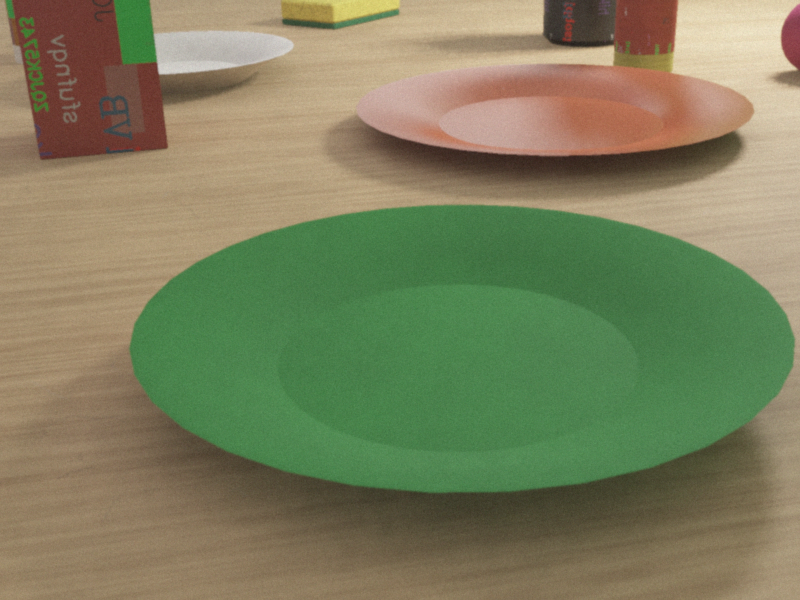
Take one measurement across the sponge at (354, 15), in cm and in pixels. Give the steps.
True size ≈ 12.4 cm
Edges: (282, 15), (398, 15)
Apparent size = 398 − 282 = 116 px
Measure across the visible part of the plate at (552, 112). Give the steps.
True size ≈ 23.1 cm
Edges: (357, 112), (754, 112)
Apparent size = 754 − 357 = 397 px
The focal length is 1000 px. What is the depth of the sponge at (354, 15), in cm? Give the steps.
Distance = focal length × true size ÷ apparent size = 1000 × 12.4 ÷ 116 = 106.9 cm
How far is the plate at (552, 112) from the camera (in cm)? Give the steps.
Distance = focal length × true size ÷ apparent size = 1000 × 23.1 ÷ 397 = 58.2 cm
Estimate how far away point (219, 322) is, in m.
0.345
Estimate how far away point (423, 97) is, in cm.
65.9
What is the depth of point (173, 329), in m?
0.329
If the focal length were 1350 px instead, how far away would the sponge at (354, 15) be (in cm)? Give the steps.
Distance = focal length × true size ÷ apparent size = 1350 × 12.4 ÷ 116 = 144.3 cm
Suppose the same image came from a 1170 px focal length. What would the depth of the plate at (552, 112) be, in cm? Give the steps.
Distance = focal length × true size ÷ apparent size = 1170 × 23.1 ÷ 397 = 68.1 cm
